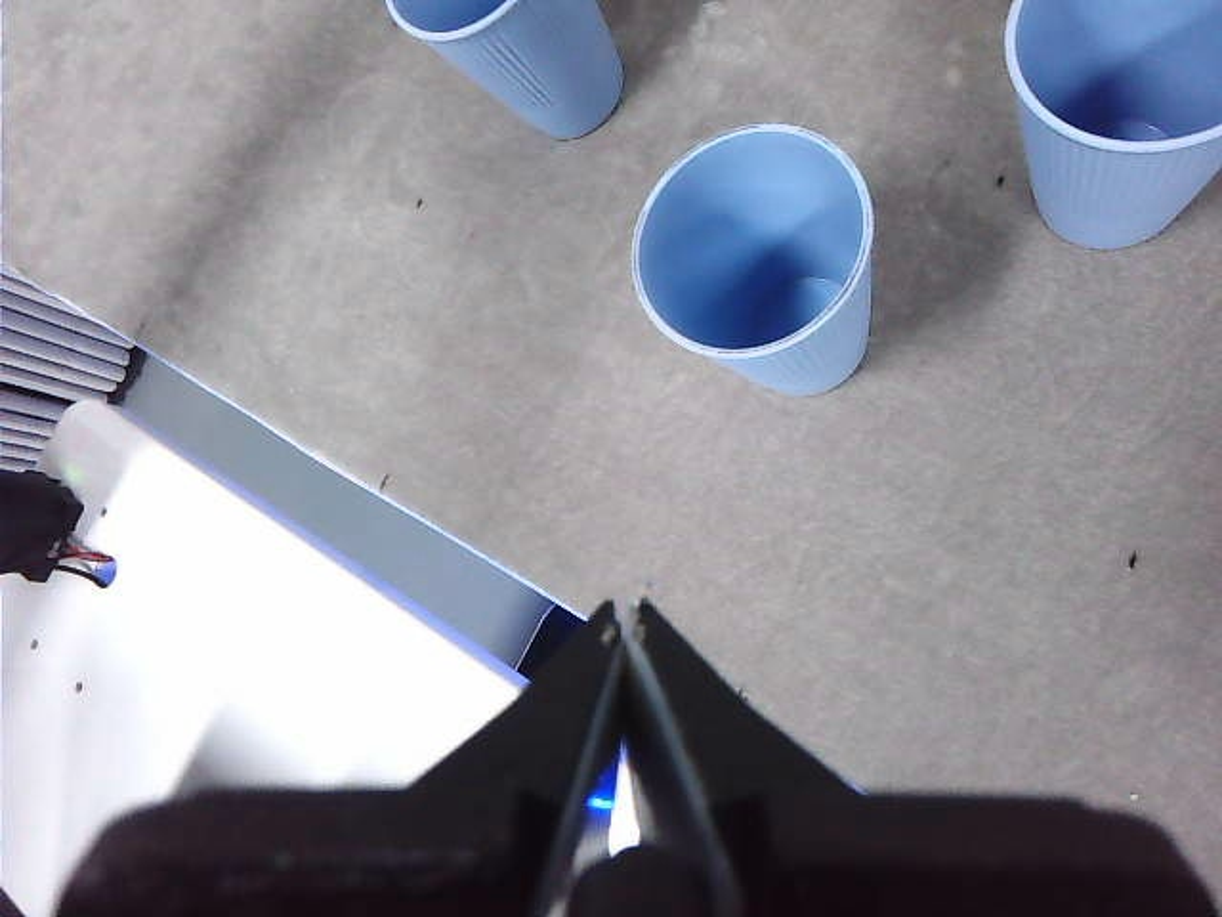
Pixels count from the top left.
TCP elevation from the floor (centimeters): 24.8
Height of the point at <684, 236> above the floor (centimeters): 10.4
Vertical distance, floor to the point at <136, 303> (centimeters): 0.0
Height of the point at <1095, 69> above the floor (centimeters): 4.3
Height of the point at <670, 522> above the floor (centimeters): 0.0
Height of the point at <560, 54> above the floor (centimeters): 6.3
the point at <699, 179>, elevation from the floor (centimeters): 11.7
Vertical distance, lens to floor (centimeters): 37.5
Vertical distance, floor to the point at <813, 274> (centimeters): 1.8
